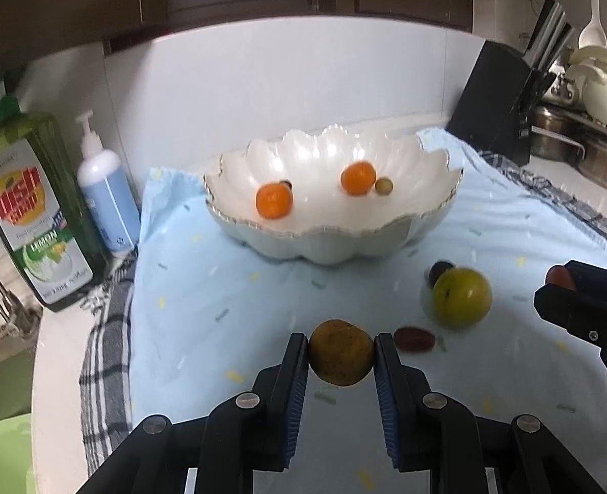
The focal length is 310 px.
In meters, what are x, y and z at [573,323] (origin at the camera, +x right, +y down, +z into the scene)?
(0.113, 0.031, 0.093)

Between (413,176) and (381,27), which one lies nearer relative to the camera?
(413,176)

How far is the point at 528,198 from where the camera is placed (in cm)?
36.2

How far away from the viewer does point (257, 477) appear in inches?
5.91

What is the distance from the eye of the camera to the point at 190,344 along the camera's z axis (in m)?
0.24

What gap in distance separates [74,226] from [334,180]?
339 mm

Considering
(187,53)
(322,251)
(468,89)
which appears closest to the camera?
(322,251)

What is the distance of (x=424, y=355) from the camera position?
20.8 centimetres

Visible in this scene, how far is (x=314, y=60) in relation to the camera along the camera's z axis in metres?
0.41

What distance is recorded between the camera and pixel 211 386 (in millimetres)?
205

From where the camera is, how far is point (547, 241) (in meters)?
0.29

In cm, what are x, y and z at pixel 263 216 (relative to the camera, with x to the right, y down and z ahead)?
(-4.6, -3.6, 36.1)

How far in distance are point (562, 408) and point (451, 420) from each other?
0.18 m

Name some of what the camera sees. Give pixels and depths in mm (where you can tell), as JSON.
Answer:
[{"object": "white backsplash", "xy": [283, 79], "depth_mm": 407}, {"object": "pale countertop", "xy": [56, 375]}, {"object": "black knife block", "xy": [495, 117], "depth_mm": 447}, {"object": "checked towel", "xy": [107, 365], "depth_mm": 222}]

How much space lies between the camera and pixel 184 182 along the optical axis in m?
0.40

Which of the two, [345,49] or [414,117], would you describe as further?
[414,117]

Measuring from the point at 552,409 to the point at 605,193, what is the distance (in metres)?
0.54
